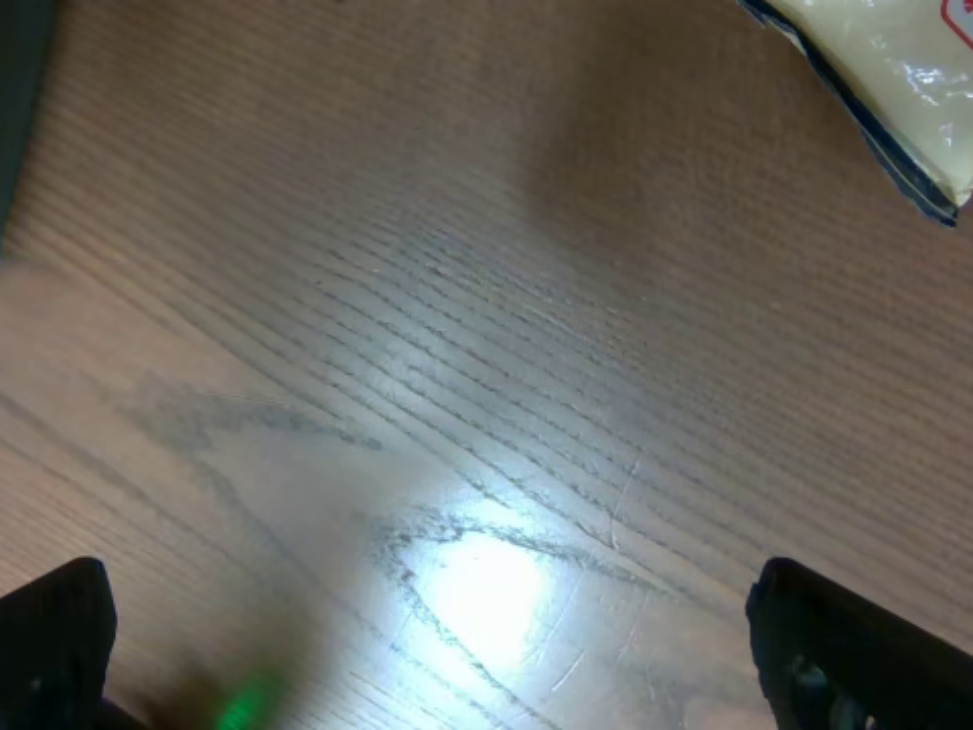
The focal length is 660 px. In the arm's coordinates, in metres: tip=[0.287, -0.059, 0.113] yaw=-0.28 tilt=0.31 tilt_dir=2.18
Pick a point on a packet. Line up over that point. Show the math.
Packet: at (939, 69)
Where the gripper would land: (515, 372)
Gap right in the picture ≈ 0.087 m
Gap up in the picture ≈ 0.082 m
Picture right, in the arm's axes = (cos(yaw), sin(yaw)) = (cos(-0.28), sin(-0.28)) = (0.961, -0.276)
Picture up, in the arm's axes = (-sin(yaw), cos(yaw)) = (0.276, 0.961)
Move = gap right × picture right + gap up × picture up = 0.087 × (0.961, -0.276) + 0.082 × (0.276, 0.961) = (0.106, 0.055) m
Target = tip + move = (0.287, -0.059) + (0.106, 0.055) = (0.393, -0.004) m
Length of the move = √(0.106² + 0.055²) = 0.119 m
Lined up already (within 0.02 m)? 0.119 ≥ 0.02, so no
